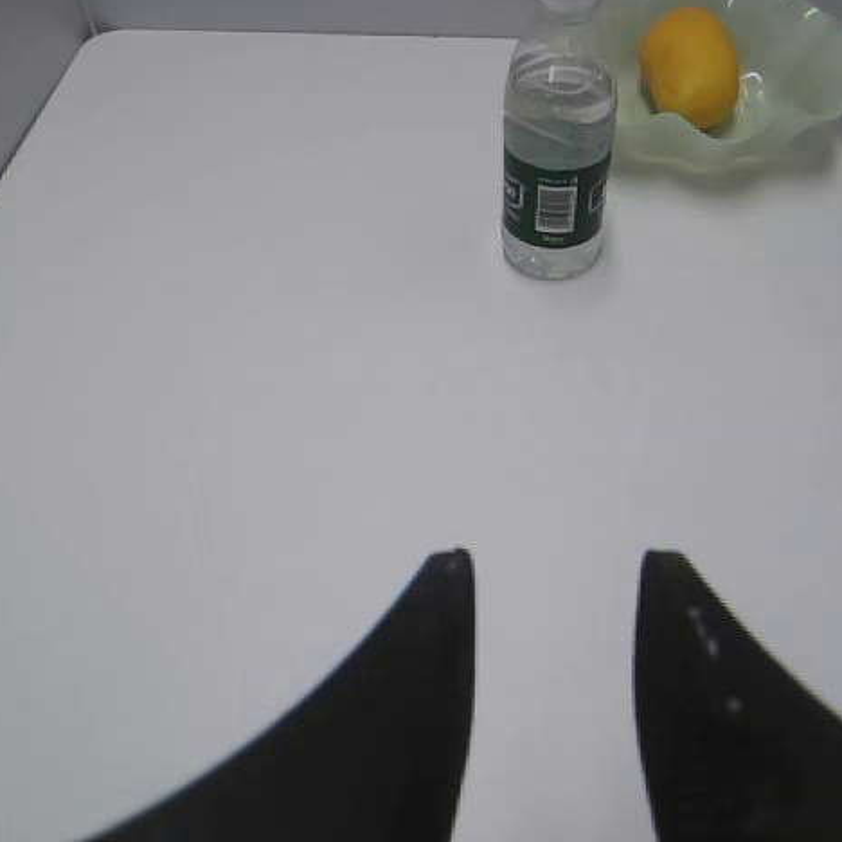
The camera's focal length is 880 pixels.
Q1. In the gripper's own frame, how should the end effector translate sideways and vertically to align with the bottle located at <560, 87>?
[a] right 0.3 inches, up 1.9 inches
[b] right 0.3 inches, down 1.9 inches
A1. a

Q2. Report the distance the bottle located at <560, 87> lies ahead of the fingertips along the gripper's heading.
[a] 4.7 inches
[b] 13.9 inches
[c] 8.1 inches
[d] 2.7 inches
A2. b

